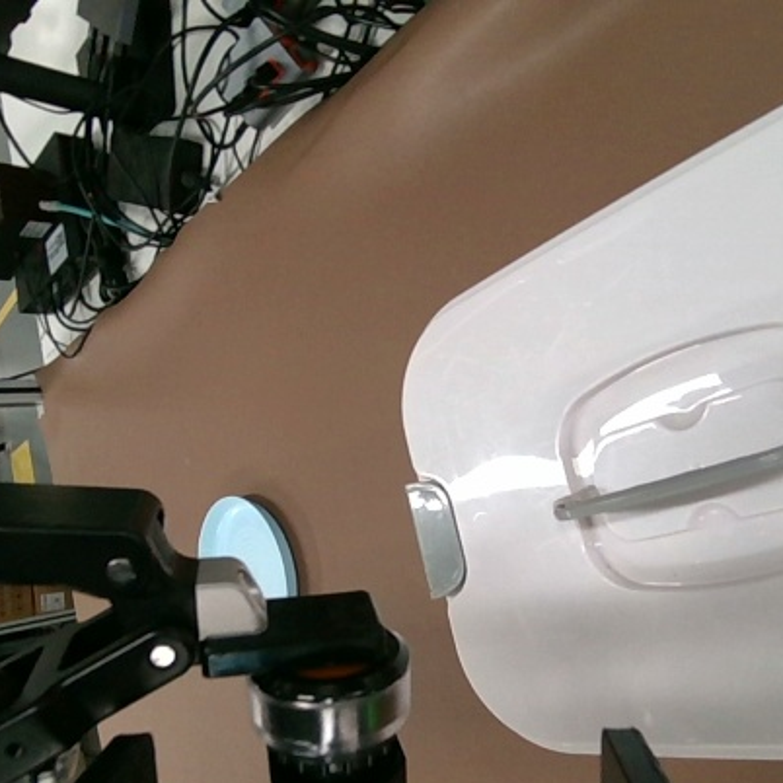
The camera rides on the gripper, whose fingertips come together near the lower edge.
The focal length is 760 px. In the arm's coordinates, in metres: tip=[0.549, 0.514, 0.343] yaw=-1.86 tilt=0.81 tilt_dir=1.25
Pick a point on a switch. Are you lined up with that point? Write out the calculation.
Switch: pixel (337, 782)
Spot straight below the gripper: (749, 587)
Gap right in the picture ≈ -0.012 m
Gap up in the picture ≈ -0.012 m
Picture right, in the arm's axes = (cos(yaw), sin(yaw)) = (cos(-1.86), sin(-1.86)) = (-0.285, -0.958)
Picture up, in the arm's axes = (-sin(yaw), cos(yaw)) = (0.958, -0.285)
Move = gap right * picture right + gap up * picture up = -0.012 * (-0.285, -0.958) + (-0.012) * (0.958, -0.285) = (-0.008, 0.015) m
Goal = tip + move = (0.549, 0.514) + (-0.008, 0.015) = (0.541, 0.529) m
Distance to move = sqrt((-0.008)^2 + 0.015^2) = 0.017 m
Lined up (within 0.02 m)? 0.017 < 0.02, so yes
